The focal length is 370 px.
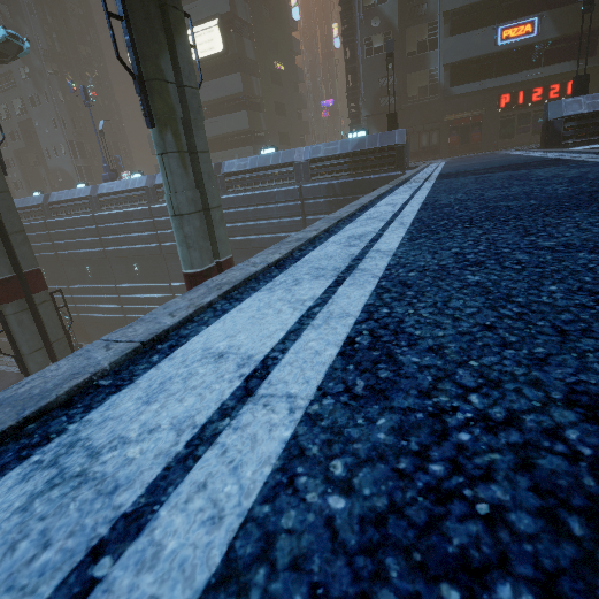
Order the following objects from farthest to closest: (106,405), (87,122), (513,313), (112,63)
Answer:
(112,63) → (87,122) → (513,313) → (106,405)

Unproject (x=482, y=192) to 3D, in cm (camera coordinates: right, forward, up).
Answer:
(240, 497, 141)

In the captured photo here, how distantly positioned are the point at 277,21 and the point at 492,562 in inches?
1948

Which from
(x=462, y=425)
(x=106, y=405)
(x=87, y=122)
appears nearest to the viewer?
(x=462, y=425)

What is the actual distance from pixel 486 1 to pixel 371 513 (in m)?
32.6

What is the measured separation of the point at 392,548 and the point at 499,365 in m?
0.67

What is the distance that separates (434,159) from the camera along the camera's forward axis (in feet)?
94.2

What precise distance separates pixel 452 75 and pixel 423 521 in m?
31.8

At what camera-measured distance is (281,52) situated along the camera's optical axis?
4073 cm

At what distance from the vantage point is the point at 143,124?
7791cm

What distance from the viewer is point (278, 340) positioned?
4.67 feet

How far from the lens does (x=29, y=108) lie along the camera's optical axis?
45.8 meters

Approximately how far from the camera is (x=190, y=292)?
218cm

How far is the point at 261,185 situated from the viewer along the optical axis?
936 inches

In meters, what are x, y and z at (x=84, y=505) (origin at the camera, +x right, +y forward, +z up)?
(-0.46, 0.77, -0.44)

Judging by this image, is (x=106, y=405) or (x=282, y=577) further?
(x=106, y=405)

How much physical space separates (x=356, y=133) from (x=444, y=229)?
2142 centimetres

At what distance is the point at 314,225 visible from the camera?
4.08 m

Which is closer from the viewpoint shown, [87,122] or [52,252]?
[52,252]

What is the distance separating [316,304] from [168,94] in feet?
36.2

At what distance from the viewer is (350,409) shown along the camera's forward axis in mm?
963

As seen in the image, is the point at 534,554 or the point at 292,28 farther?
the point at 292,28

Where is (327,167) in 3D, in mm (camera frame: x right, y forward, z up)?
(1595, 22113, 7852)
